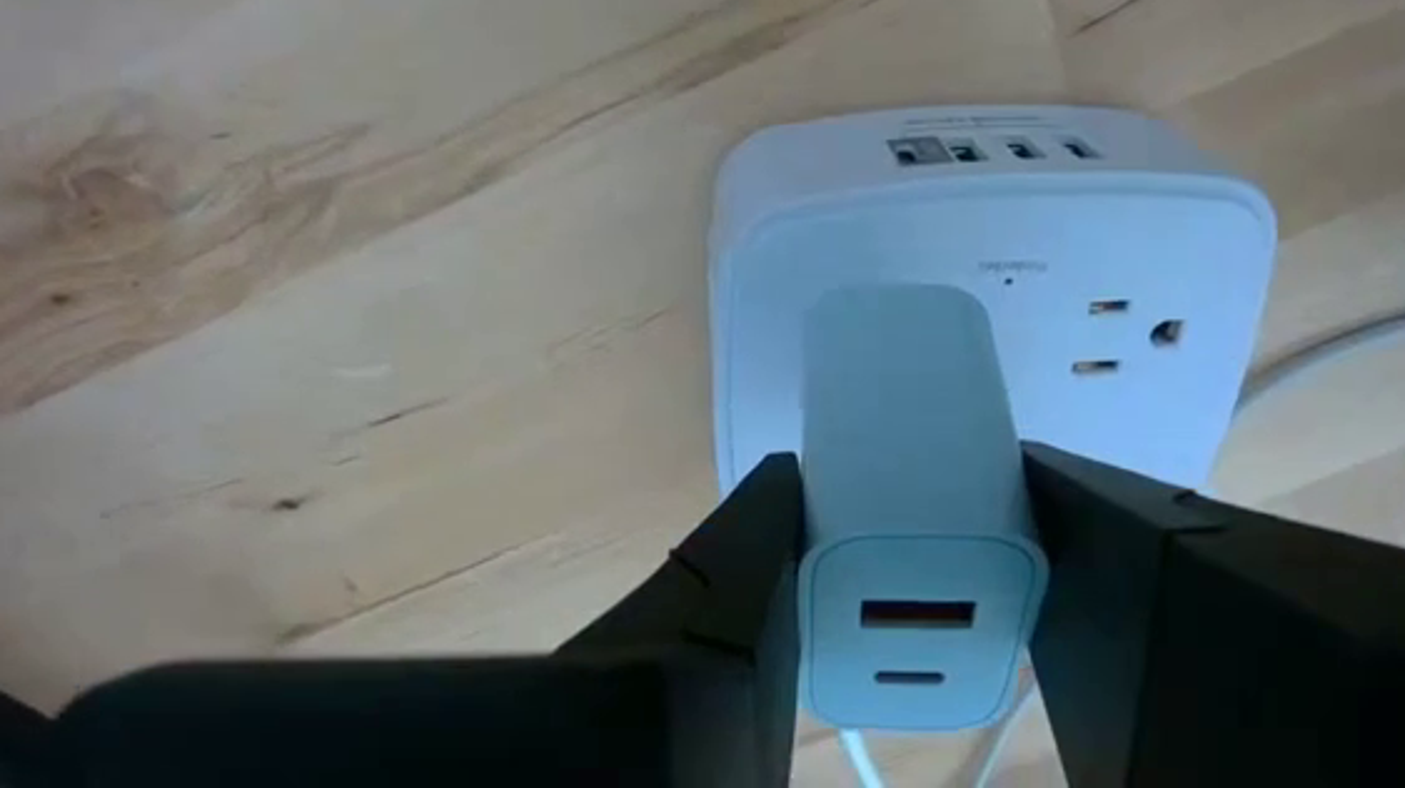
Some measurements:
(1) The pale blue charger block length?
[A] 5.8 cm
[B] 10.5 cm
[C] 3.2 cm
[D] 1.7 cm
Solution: [A] 5.8 cm
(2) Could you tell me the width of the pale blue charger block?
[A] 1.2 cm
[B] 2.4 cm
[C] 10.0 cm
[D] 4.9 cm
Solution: [B] 2.4 cm
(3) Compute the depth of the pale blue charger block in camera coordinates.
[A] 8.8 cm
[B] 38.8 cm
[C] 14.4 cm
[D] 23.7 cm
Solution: [A] 8.8 cm
